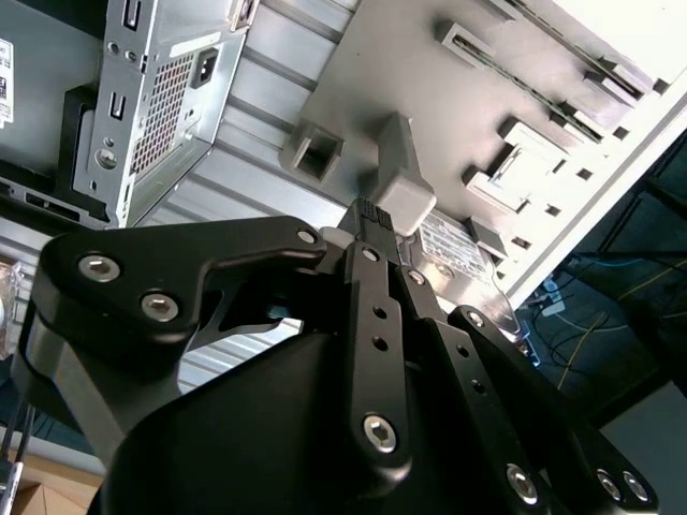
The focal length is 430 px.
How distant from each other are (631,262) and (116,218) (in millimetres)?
1514

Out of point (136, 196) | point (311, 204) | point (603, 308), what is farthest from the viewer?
point (603, 308)

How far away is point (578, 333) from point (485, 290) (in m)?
1.437

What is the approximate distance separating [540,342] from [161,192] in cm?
156.8

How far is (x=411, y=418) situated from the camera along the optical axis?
0.080m

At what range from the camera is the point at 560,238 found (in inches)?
15.59

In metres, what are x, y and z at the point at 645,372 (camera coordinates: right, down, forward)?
(1.160, 0.449, 1.605)

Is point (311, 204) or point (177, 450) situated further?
point (311, 204)

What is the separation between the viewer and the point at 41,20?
0.176m

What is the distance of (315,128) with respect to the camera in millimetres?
338

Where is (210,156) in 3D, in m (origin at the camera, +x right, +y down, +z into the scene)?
(-0.114, -0.087, 0.369)

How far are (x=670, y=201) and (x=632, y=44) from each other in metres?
1.066

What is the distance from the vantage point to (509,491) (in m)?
0.063

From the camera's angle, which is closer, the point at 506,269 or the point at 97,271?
the point at 97,271

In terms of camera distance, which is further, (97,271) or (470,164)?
(470,164)

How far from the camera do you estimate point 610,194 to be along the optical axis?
1.212 feet

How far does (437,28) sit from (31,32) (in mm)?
246

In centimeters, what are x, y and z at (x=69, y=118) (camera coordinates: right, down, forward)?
(-12.0, -6.0, 18.5)

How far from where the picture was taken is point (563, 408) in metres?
0.095

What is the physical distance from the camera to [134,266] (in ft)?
0.249

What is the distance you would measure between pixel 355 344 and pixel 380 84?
28.8cm

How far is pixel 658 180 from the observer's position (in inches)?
46.11

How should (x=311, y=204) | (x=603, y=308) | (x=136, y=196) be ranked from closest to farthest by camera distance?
(x=136, y=196) → (x=311, y=204) → (x=603, y=308)
